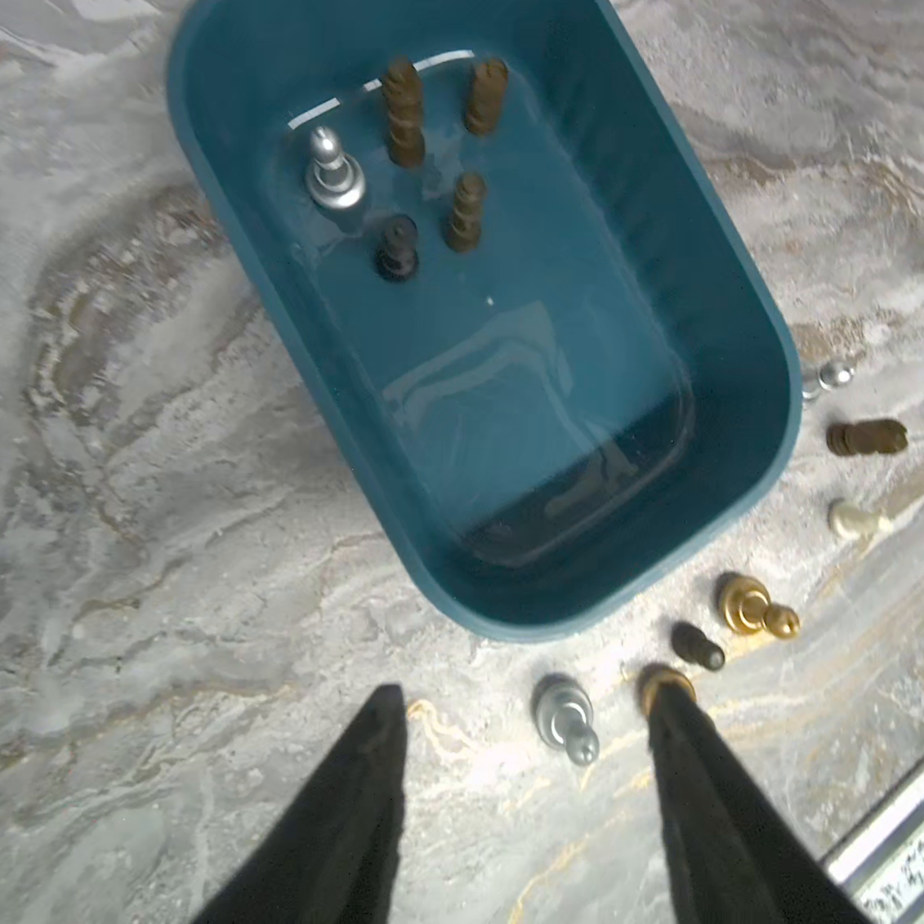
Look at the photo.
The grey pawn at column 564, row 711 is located 15 cm from the end effector's fingertips.
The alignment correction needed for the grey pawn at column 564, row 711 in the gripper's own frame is 1 cm to the right and 12 cm down.
